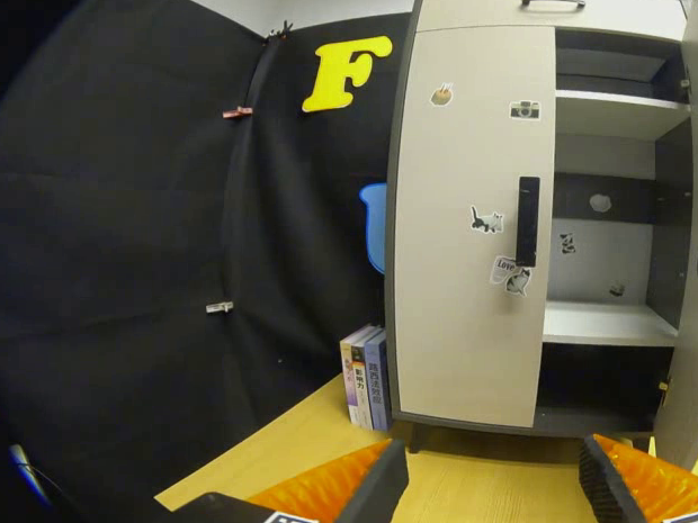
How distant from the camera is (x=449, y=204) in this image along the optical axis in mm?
541

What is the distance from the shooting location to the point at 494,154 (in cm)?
49.6

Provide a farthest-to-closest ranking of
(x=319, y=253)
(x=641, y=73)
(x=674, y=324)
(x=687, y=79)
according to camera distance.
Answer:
(x=319, y=253) > (x=641, y=73) > (x=674, y=324) > (x=687, y=79)

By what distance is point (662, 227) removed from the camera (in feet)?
1.715

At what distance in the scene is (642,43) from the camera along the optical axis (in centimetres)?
36.4

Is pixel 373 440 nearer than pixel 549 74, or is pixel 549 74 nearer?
pixel 549 74

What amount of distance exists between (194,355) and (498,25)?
1.283 metres

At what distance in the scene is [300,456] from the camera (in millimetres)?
701

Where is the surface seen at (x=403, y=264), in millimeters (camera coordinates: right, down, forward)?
(90, 6, 594)

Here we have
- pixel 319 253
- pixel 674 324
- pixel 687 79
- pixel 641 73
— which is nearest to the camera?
pixel 687 79

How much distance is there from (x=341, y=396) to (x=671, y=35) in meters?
1.250

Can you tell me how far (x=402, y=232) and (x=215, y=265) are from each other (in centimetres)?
81.9

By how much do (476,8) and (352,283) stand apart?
88.2 cm

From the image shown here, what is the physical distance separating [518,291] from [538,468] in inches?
17.30

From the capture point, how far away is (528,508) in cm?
43.4

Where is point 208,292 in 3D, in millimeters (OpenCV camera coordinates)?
(-490, 110, 1167)

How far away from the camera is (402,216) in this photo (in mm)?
583

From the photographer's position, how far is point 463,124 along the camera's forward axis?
20.35 inches

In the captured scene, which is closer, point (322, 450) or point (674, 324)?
point (674, 324)

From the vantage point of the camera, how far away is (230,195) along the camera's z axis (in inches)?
46.72

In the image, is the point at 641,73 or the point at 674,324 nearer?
the point at 674,324

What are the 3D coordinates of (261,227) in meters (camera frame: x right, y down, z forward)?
(-0.307, -0.128, 1.217)

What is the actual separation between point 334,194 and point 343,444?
2.545ft
